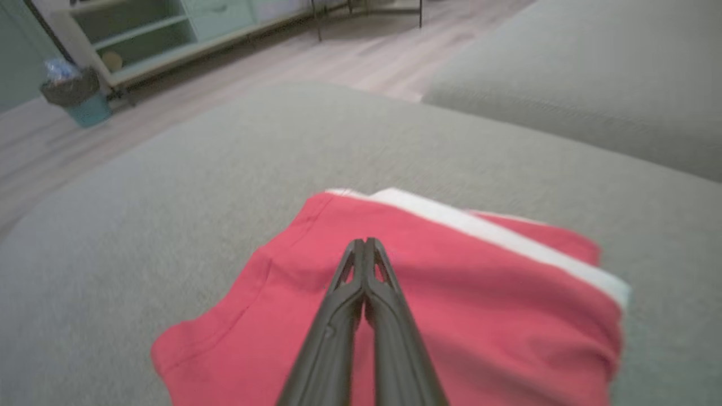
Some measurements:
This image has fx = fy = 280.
is the spot at [463, 89] behind the spot at [473, 318] depth-wise yes
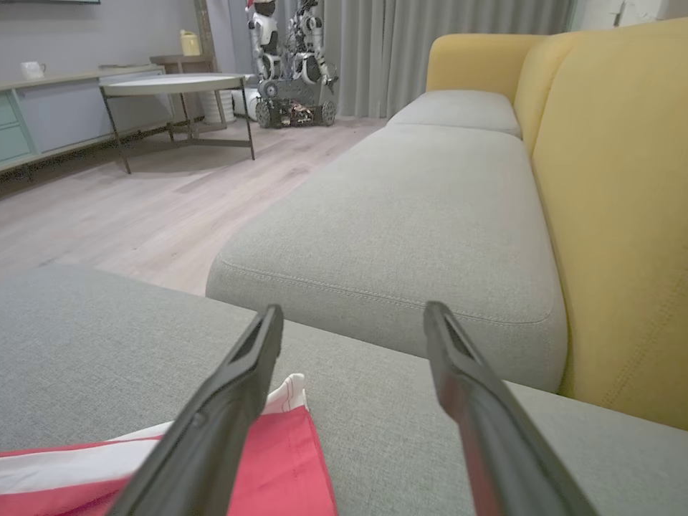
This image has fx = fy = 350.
is the spot at [416, 484] behind the spot at [580, 203] depth-wise no
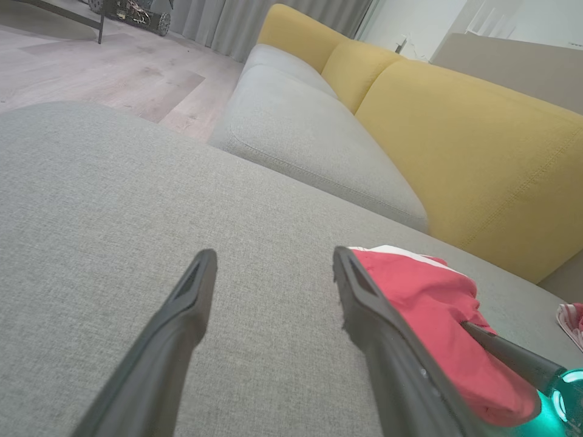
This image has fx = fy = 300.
is the spot at [433, 57] behind the spot at [430, 240] depth-wise yes
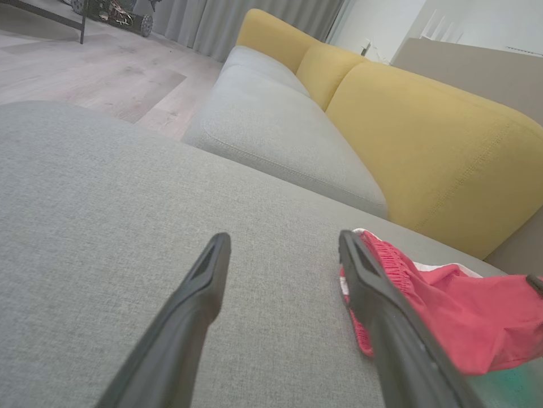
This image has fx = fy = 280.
is the spot at [227, 356] behind the spot at [194, 33] depth-wise no
